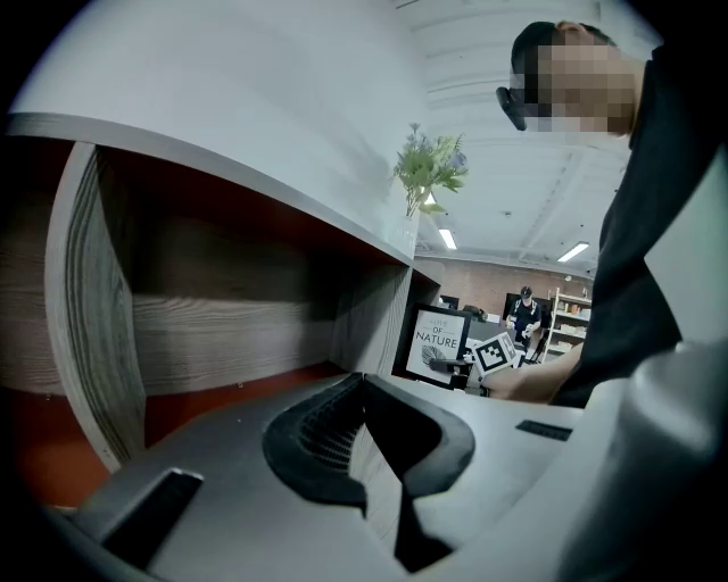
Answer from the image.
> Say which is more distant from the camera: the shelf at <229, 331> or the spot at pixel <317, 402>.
That would be the shelf at <229, 331>.
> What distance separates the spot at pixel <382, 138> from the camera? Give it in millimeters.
Somewhere near 347 millimeters.
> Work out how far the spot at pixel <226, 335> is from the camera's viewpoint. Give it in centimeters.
Approximately 18 centimeters.
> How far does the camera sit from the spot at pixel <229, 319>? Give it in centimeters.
Looks like 18 centimeters.
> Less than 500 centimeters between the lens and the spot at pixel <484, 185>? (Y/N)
Y
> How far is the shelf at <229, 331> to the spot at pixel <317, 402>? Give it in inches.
They're about 7 inches apart.
